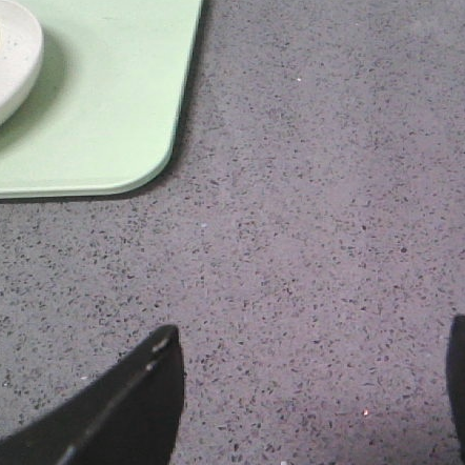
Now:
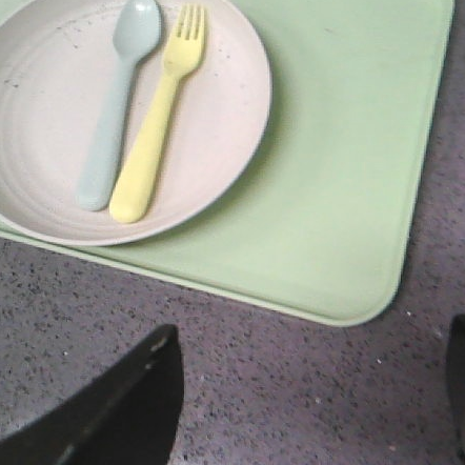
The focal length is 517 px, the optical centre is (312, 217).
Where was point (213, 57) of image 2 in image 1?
[3, 47]
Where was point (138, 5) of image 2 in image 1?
out of view
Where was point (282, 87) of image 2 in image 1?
[67, 58]
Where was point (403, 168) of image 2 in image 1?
[175, 85]
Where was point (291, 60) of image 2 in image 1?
[75, 40]
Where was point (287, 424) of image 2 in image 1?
[76, 282]
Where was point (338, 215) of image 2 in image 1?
[119, 125]
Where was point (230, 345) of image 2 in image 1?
[18, 238]
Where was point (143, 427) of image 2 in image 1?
on the gripper
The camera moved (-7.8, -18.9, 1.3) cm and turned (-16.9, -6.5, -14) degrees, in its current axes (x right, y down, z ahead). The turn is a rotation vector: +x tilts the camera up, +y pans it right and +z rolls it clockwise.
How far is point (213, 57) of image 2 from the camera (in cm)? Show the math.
Same point in image 1: (3, 47)
Lens distortion: small
Corrected for the turn = (3, 47) rotated by (16.9, 6.5, 14) degrees = (106, -204)
Disparity in y = -204 − 57 = -261 px
Pixels from centre = -204 − 217 = -421 px
Depth = (focal length × move down − pixels from centre × move ahead) / disparity = (517 × (-18.9) − (-421) × 1.3) / (-261) = (-9771.3 − (-547.3)) / (-261) = -9224 / (-261) = 35.3 cm
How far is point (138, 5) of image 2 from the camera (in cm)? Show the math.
Same point in image 1: out of view, so can't triangulate
Depth ≈ 36.4 cm
